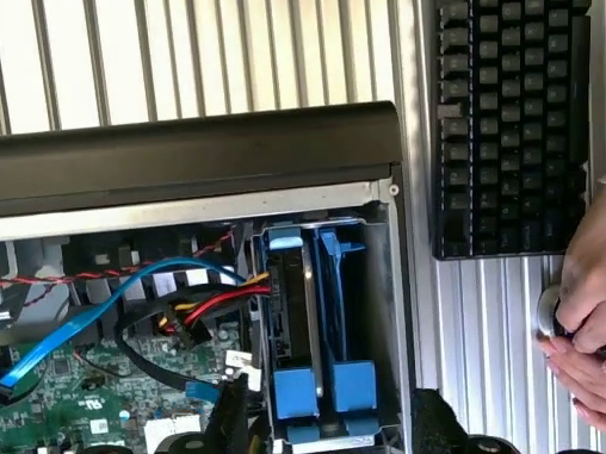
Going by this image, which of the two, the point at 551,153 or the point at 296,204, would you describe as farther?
the point at 551,153

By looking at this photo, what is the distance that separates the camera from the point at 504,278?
16.44 inches

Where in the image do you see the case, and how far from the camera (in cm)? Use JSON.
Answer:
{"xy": [149, 157], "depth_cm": 21.2}

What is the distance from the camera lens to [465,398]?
0.428 meters

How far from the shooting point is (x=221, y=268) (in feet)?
0.910

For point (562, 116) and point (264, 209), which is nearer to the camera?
point (264, 209)

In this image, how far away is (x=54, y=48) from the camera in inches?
14.30

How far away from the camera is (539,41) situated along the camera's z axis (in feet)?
1.196

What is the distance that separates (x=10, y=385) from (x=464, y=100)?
36.1 cm

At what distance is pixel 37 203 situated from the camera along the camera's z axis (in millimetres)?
210

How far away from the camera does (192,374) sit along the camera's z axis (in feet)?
1.241

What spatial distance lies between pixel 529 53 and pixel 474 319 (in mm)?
225

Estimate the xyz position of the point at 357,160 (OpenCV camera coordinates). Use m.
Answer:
(0.025, -0.031, 0.219)

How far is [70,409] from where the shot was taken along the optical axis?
372 mm

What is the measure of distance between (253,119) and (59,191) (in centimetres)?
9.5

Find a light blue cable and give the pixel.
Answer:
[87, 318]

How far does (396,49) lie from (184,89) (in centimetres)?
17.8

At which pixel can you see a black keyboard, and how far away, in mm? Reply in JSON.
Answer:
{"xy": [513, 86], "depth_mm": 362}

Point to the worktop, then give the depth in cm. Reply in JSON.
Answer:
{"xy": [149, 14], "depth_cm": 36.6}

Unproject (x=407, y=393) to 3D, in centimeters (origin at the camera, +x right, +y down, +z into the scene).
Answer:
(5.2, 8.3, 23.5)

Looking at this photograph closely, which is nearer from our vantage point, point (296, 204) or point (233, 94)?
point (296, 204)
